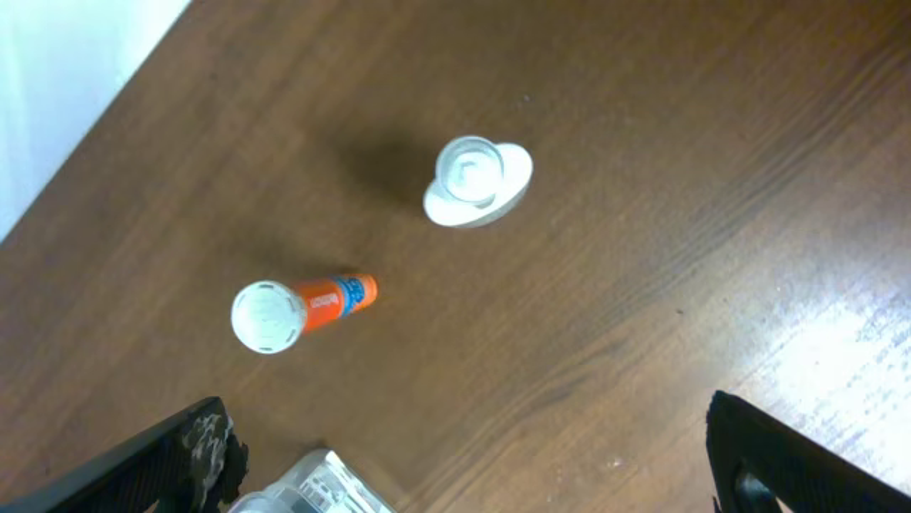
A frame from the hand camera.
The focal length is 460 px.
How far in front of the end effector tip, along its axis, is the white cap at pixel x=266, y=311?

0.115 metres

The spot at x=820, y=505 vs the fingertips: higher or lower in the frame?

lower

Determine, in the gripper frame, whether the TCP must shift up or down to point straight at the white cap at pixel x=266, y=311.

down

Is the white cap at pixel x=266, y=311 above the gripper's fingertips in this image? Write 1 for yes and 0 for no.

1

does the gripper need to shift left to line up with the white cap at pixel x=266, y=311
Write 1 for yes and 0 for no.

1

